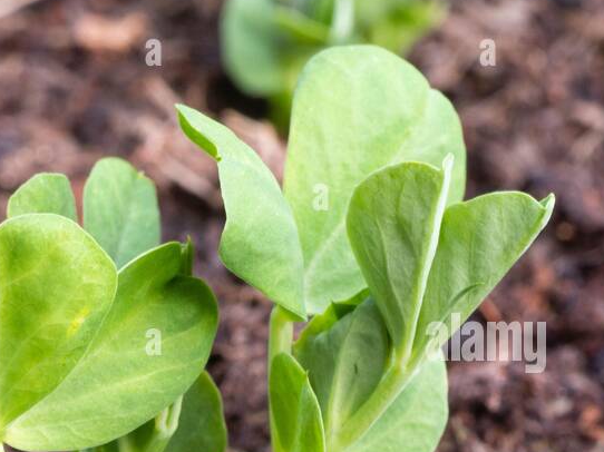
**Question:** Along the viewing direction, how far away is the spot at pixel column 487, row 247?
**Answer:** It's about 247 millimetres away.

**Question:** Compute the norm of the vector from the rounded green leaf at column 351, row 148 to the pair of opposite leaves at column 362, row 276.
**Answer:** They're about 16 millimetres apart.

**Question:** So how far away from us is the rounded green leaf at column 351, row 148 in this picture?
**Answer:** About 264 millimetres from the camera.

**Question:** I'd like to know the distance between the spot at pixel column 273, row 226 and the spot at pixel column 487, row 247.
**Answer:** 23 millimetres

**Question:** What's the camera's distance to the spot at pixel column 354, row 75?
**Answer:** The camera is 263 millimetres from the spot at pixel column 354, row 75.

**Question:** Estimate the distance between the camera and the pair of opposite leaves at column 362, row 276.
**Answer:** It's about 259 millimetres away.

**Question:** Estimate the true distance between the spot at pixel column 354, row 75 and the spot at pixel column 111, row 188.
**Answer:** They're about 30 millimetres apart.

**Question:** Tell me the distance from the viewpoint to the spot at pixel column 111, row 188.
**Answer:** Depth: 269 millimetres.

